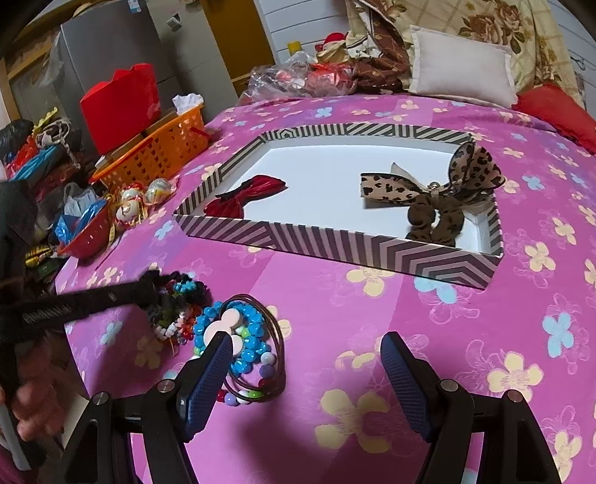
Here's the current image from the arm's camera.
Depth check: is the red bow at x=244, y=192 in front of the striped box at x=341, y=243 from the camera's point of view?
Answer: no
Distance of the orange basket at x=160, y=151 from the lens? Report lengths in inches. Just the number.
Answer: 18.5
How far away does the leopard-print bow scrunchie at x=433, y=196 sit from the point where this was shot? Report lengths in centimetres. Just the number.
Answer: 20.0
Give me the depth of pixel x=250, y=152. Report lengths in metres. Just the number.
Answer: 0.376
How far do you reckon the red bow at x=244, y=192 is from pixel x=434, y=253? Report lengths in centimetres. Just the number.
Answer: 22.6
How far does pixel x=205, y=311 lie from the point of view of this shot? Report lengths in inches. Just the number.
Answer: 7.2
